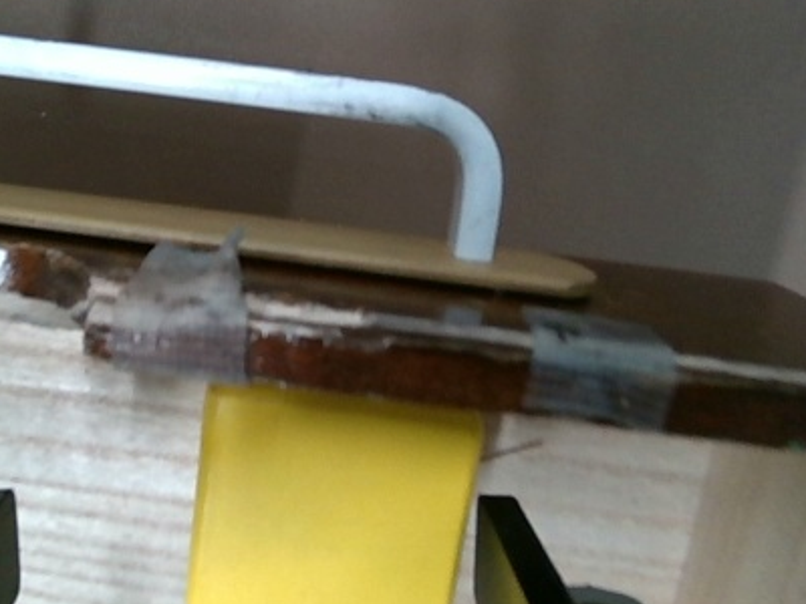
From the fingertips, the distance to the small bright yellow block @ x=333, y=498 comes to 27 millimeters.
